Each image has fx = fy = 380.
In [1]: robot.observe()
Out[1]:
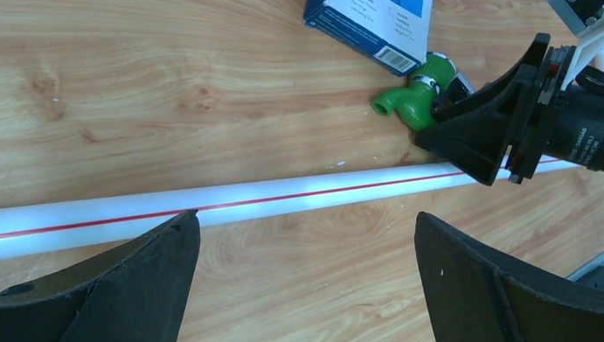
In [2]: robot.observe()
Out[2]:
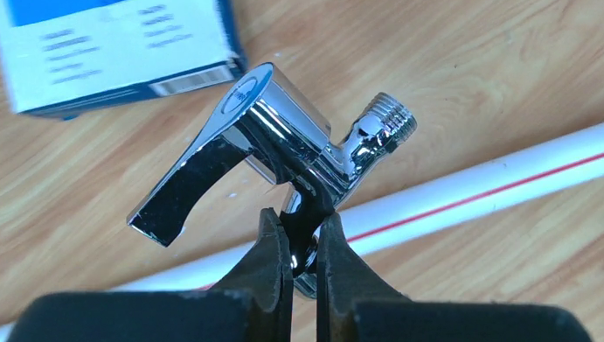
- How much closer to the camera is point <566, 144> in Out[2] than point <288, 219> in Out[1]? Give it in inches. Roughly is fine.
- 4 in
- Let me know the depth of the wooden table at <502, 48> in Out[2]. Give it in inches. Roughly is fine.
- ~8 in
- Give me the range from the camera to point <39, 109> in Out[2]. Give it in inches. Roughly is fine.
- ~7 in
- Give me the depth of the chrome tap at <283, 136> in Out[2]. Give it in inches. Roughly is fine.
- ~5 in
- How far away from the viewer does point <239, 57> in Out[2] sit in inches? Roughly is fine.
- ~8 in
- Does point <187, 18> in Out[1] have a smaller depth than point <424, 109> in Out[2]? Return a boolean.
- False
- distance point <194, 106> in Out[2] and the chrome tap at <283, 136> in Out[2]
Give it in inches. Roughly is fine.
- ~5 in
